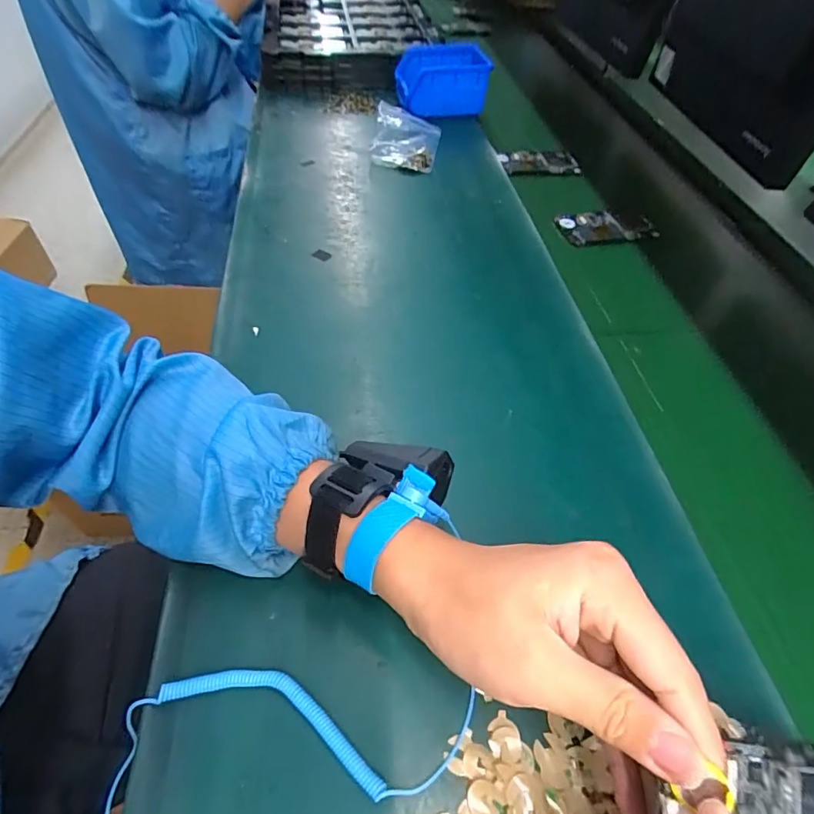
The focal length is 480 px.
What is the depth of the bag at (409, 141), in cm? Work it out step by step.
Endpoints: (376, 133), (437, 148)
True size ≈ 9.0 cm
Apparent size = √((437 − 376)² + (148 − 133)²) = 63 px
Distance = focal length × true size / apparent size = 480 × 9.0 / 63 = 68.6 cm
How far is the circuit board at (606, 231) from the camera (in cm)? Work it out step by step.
Endpoints: (559, 232), (651, 223)
True size ≈ 11.6 cm
Apparent size = √((651 − 559)² + (232 − 223)²) = 92 px
Distance = focal length × true size / apparent size = 480 × 11.6 / 92 = 60.5 cm
